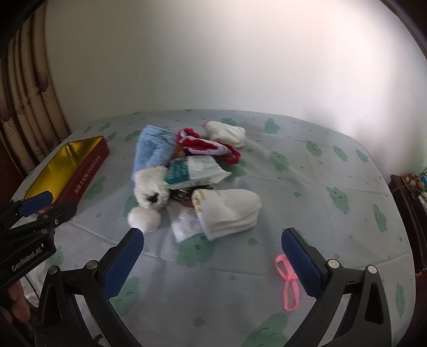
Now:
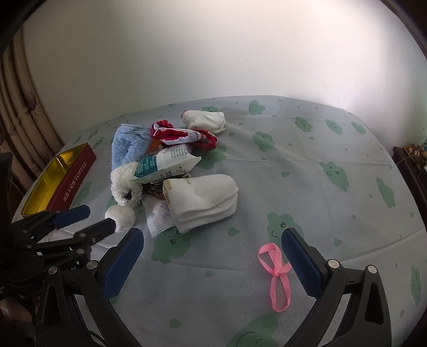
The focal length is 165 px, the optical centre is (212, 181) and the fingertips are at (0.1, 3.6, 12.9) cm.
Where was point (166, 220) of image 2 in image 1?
[193, 227]
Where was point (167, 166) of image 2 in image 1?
[199, 176]
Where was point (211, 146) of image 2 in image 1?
[234, 160]
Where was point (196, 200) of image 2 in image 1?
[226, 212]
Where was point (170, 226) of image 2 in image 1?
[197, 233]
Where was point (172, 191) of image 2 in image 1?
[206, 201]
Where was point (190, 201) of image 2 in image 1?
[222, 213]
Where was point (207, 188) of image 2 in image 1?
[236, 202]
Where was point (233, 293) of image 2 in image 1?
[252, 295]
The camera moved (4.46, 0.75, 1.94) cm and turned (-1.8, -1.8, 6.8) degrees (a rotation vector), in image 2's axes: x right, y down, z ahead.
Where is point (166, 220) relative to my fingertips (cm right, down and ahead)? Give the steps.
Match in image 1: (193, 227)
Lens distortion: small
With the camera's turn undone = (193, 227) rotated by (1.8, 1.8, -6.8) degrees = (204, 223)
Disparity in x = 204 - 166 = 38 px
Pixels from centre = 204 - 212 = -8 px
Depth = (focal length * move right - pixels from centre * move ahead) / disparity = (165 * 4.46 - (-8) * 1.94) / 38 = (735.9 - (-15.52)) / 38 = 751.42 / 38 = 19.8 cm
Right of the camera ≈ -5.8 cm
Down from the camera ≈ 4.9 cm
From the fingertips = (right, down, depth) - fingertips = (-5.8, 4.9, 19.8) - (0.1, 3.6, 12.9) = (-5.9, 1.3, 6.9) cm
Is that point where the fingertips would close? no
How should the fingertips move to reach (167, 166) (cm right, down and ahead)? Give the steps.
Match in image 1: (199, 176)
Lens distortion: small
With the camera's turn undone = (199, 176) rotated by (1.8, 1.8, -6.8) degrees = (203, 172)
Disparity in x = 203 - 167 = 36 px
Pixels from centre = 203 - 212 = -9 px
Depth = (focal length * move right - pixels from centre * move ahead) / disparity = (165 * 4.46 - (-9) * 1.94) / 36 = (735.9 - (-17.46)) / 36 = 753.36 / 36 = 20.9 cm
Right of the camera ≈ -5.9 cm
Down from the camera ≈ -2.0 cm
From the fingertips = (right, down, depth) - fingertips = (-5.9, -2.0, 20.9) - (0.1, 3.6, 12.9) = (-6.0, -5.6, 8.0) cm
Is that point where the fingertips would close? no
